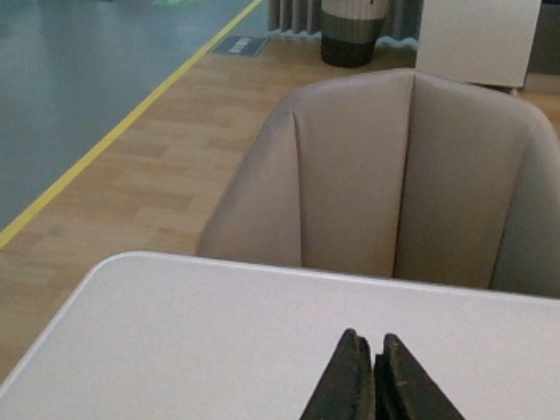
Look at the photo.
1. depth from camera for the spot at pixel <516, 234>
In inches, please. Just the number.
29.8
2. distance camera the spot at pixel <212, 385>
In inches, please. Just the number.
23.1
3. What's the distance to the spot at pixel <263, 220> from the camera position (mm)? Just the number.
772
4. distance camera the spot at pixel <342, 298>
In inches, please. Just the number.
27.7
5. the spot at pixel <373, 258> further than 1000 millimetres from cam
no
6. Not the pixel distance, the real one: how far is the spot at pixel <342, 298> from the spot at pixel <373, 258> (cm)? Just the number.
14.2
